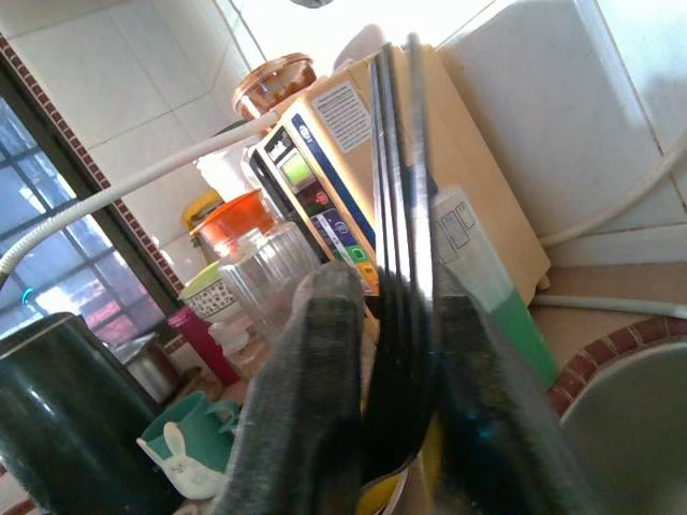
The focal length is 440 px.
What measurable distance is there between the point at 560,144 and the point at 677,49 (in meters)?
0.108

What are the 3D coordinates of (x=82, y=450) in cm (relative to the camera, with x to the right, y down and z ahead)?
(-28.1, 21.1, 45.2)

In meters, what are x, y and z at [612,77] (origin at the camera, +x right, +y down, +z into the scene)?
(0.200, -0.130, 0.320)

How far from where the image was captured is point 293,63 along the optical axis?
51.7 cm

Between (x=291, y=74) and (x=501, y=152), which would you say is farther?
(x=291, y=74)

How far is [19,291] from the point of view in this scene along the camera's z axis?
1006 millimetres

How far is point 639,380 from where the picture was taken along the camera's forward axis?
31.3cm

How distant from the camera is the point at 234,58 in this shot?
81.7 centimetres

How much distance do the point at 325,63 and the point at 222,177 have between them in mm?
229

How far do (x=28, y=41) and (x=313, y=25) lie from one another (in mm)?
714

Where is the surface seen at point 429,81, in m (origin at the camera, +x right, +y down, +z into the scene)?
(0.074, -0.149, 0.375)

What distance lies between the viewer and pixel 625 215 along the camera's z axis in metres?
0.370

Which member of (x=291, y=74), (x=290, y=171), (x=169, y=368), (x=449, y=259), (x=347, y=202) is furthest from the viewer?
(x=169, y=368)

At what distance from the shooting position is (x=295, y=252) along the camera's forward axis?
0.405 metres

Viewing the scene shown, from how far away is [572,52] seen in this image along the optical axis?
33.1 centimetres

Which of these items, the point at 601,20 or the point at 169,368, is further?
the point at 169,368

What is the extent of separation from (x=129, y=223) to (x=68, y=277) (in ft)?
0.844

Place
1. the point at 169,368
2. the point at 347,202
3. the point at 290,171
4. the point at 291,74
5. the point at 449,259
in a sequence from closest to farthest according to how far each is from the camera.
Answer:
the point at 449,259, the point at 347,202, the point at 290,171, the point at 291,74, the point at 169,368

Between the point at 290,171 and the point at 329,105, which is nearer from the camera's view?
the point at 329,105

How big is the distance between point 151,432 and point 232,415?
88 mm

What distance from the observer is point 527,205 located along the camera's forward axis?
1.446 feet

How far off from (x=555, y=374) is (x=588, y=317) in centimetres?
7.5

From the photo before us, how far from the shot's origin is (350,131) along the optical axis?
1.100 ft
